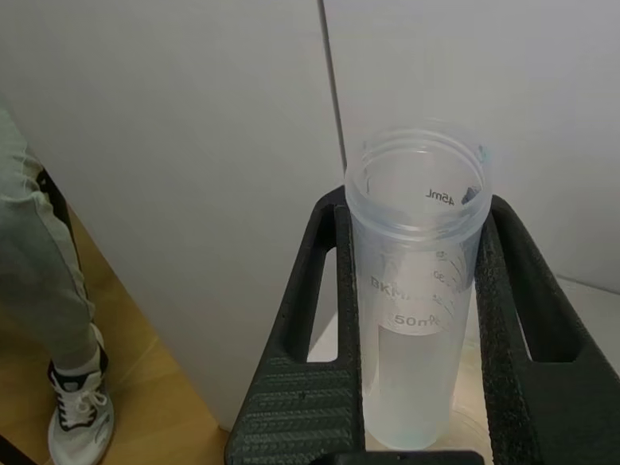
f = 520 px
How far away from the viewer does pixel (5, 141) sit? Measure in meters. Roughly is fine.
Around 0.87 meters.

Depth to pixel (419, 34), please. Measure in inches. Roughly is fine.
11 inches from the camera.

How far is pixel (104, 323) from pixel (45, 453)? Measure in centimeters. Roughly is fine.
I'd say 33 centimeters.

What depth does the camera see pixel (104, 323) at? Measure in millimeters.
1376 millimeters.

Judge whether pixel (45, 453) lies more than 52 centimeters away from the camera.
Yes

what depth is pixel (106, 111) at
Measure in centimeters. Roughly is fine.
Around 53 centimeters.

